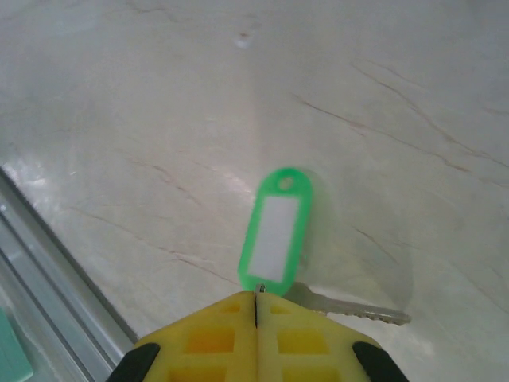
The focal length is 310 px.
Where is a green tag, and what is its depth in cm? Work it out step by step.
Location: (276, 231)
Opposite edges: (264, 284), (290, 167)
Apparent size = sqrt((290 - 264)**2 + (284 - 167)**2) = 120 px
Physical size ~ 4.4 cm
Depth = focal length * physical size / apparent size = 310 * 4.4 / 120 = 11.4 cm
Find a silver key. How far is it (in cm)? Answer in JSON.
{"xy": [359, 309], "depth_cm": 11.3}
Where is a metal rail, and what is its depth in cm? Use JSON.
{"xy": [48, 263], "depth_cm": 21.3}
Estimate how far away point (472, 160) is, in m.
0.091
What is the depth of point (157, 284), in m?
0.162
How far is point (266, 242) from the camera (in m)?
0.112
